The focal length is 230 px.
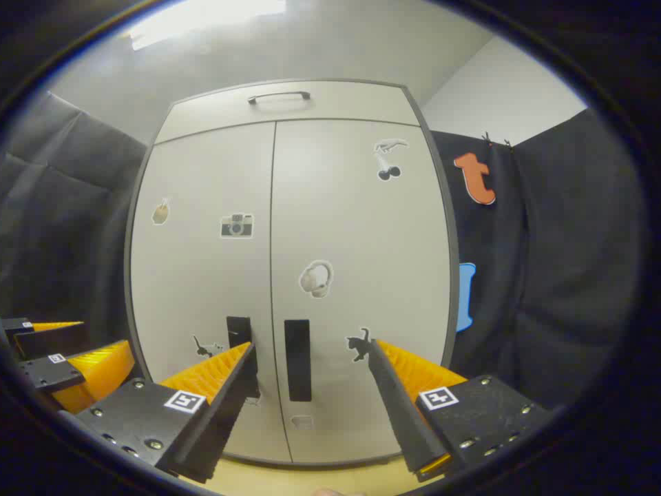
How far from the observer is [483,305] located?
0.775m

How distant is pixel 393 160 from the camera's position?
1.032 ft

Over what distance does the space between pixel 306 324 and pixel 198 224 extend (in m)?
0.218

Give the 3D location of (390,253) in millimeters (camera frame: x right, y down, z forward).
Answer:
(79, 9, 288)

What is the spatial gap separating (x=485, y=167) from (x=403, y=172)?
88.1cm

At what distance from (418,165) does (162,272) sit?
17.35 inches

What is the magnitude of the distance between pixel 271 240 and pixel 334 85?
1.287ft

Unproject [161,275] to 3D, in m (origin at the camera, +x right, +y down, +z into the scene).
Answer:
(-0.251, 0.045, 0.259)

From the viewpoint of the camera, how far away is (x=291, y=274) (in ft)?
0.902

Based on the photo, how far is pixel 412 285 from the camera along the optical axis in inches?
11.10

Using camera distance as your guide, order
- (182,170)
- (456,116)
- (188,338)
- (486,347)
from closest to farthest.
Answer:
(188,338)
(182,170)
(486,347)
(456,116)

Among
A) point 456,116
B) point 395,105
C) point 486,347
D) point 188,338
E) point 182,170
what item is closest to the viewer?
point 188,338

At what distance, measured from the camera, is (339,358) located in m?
0.260

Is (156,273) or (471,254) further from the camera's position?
(471,254)

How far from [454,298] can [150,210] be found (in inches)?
19.82

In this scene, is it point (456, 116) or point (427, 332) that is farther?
point (456, 116)

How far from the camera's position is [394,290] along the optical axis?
27.9 cm

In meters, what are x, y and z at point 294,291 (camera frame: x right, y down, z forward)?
(-0.045, 0.062, 0.272)

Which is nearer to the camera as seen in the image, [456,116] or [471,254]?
[471,254]

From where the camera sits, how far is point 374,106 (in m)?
0.339

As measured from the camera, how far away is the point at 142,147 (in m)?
0.303

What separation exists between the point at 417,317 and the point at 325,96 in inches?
18.08

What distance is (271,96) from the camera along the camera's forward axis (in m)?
0.330
